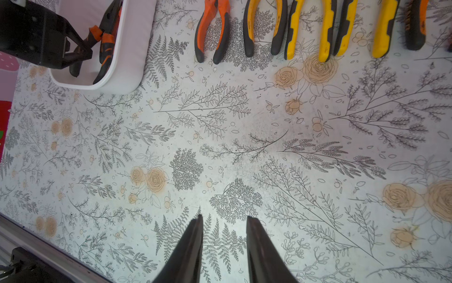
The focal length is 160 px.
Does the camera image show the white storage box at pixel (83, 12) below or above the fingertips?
above

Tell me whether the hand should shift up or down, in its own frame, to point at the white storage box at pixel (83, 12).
up

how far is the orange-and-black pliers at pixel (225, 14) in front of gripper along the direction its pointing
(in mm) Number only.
225

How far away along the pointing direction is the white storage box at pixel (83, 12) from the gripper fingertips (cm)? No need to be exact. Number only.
30

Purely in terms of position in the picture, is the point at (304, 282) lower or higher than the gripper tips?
lower

